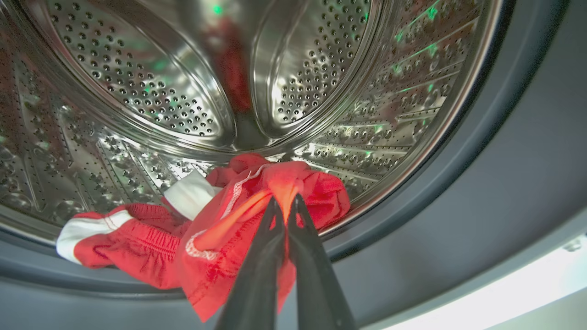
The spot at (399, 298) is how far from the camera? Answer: Roughly 13.9 centimeters.
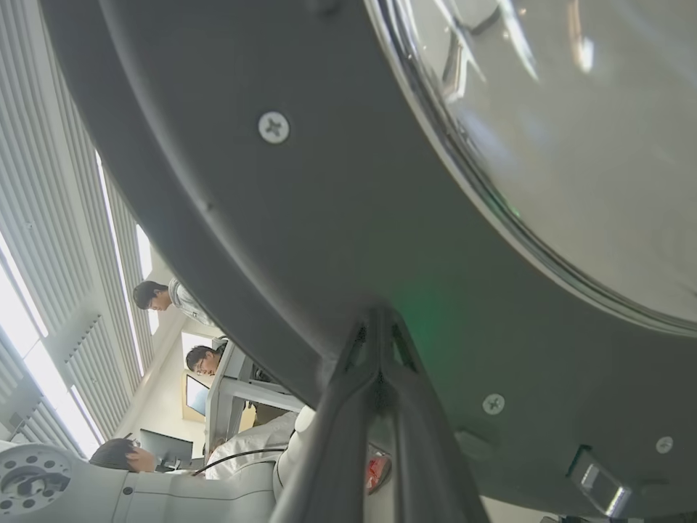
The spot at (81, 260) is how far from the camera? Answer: Roughly 254.3 centimeters.
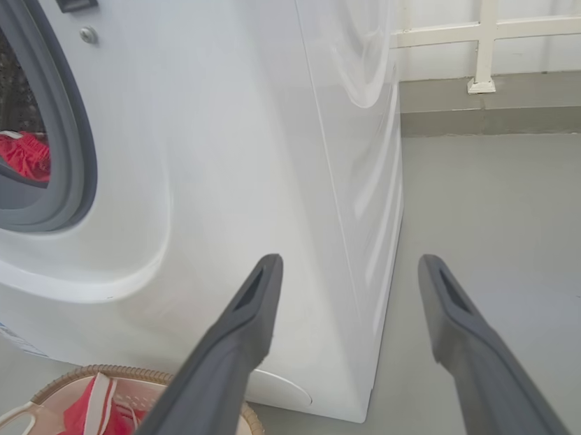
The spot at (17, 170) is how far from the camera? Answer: Roughly 36.9 centimeters.
